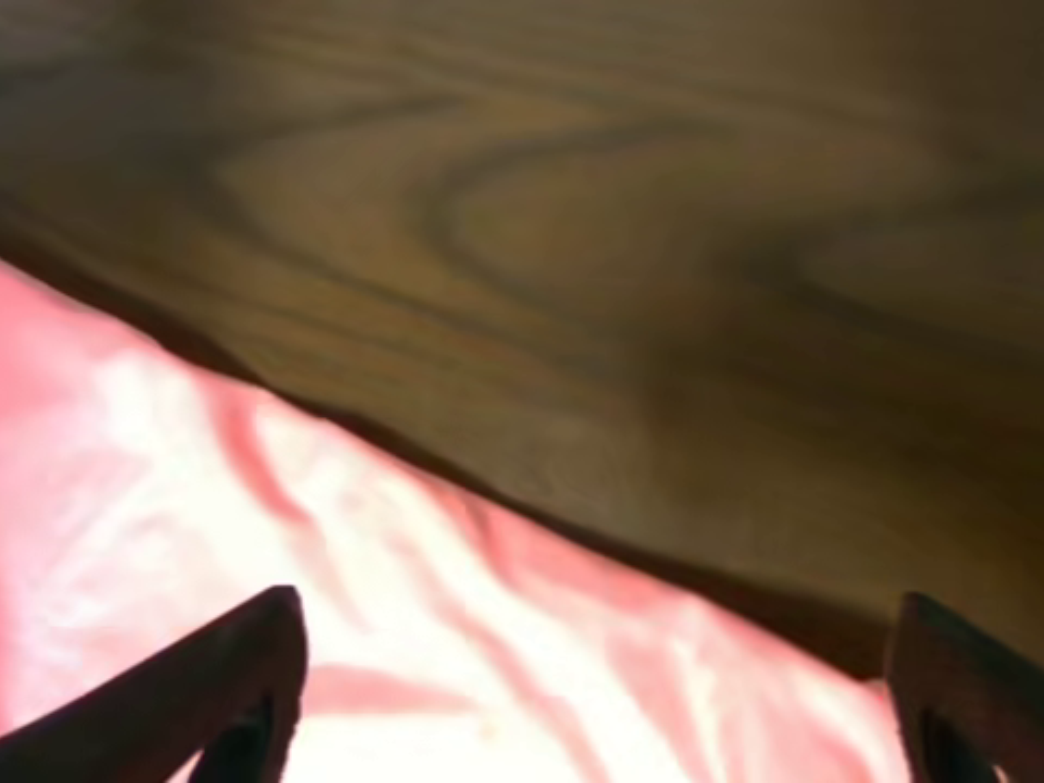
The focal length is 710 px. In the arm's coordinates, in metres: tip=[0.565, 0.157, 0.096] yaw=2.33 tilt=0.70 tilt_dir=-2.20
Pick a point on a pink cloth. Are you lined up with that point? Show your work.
Pink cloth: at (133, 492)
Where the gripper would land if it went straight down: (650, 612)
Offset right in the picture: about -0.160 m
Offset up in the picture: about 0.032 m
Picture right, in the arm's axes = (cos(yaw), sin(yaw)) = (cos(2.33), sin(2.33)) = (-0.688, 0.725)
Picture up, in the arm's axes = (-sin(yaw), cos(yaw)) = (-0.725, -0.688)
Move = offset right * picture right + offset up * picture up = -0.160 * (-0.688, 0.725) + 0.032 * (-0.725, -0.688) = (0.087, -0.138) m
New position = tip + move = (0.565, 0.157) + (0.087, -0.138) = (0.652, 0.019) m
Distance to move = sqrt(0.087^2 + (-0.138)^2) = 0.163 m
Lined up (within 0.02 m)? 0.163 >= 0.02, so no
